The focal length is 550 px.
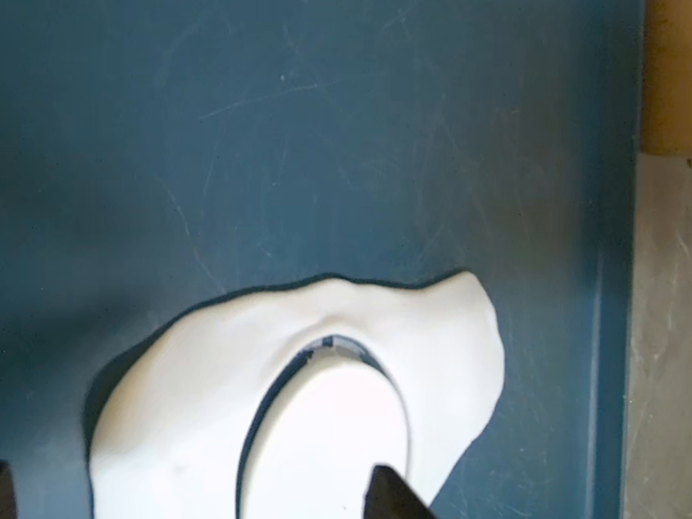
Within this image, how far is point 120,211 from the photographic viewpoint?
113 millimetres

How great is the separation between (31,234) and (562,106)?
201 mm

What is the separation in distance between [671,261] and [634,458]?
0.095 m

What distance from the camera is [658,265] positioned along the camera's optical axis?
0.332m

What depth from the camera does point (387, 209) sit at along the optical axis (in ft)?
0.567

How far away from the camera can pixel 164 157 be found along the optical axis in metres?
0.118

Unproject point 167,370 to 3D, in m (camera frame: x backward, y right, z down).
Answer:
(-0.127, -0.042, 0.024)

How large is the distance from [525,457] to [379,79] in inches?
6.23

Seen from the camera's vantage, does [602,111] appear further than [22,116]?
Yes

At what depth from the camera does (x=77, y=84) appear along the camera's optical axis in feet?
0.331

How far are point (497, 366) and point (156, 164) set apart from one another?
0.490ft

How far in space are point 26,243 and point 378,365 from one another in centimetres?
11.1

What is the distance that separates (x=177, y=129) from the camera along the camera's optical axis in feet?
0.391

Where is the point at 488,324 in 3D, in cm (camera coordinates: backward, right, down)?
(-21.6, 4.5, 1.9)

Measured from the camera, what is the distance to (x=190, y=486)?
13.6 cm

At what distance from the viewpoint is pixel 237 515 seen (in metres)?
0.149

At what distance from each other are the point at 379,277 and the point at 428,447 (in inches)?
2.27

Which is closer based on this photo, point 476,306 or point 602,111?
point 476,306

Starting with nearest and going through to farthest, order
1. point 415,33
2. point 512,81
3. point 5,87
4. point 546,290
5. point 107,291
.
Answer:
point 5,87
point 107,291
point 415,33
point 512,81
point 546,290

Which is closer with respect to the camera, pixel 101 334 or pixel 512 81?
pixel 101 334

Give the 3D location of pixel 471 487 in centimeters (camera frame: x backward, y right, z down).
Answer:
(-22.8, 4.0, 7.4)

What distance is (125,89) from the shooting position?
0.355ft

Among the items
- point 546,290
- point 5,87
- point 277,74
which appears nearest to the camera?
point 5,87
